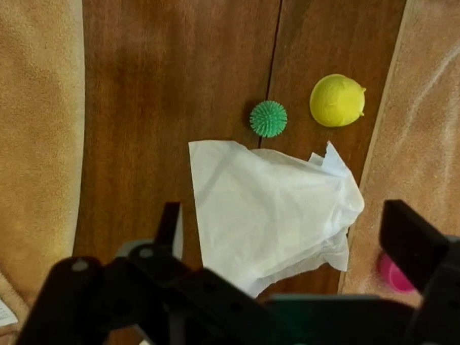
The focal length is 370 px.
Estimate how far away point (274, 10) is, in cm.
39.3
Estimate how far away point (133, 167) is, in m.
0.401
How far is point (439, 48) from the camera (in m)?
0.440
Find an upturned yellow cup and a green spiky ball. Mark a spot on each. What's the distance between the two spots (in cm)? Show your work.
Upturned yellow cup: at (337, 100), depth ≈ 39.6 cm
Green spiky ball: at (268, 118), depth ≈ 38.7 cm
Gap in the image plane ≈ 7.8 cm
Depth gap = 39.6 − 38.7 = 0.9 cm
Total distance = √(gap in the image plane² + depth gap²) = √(7.8² + 0.9²) = 7.9 cm
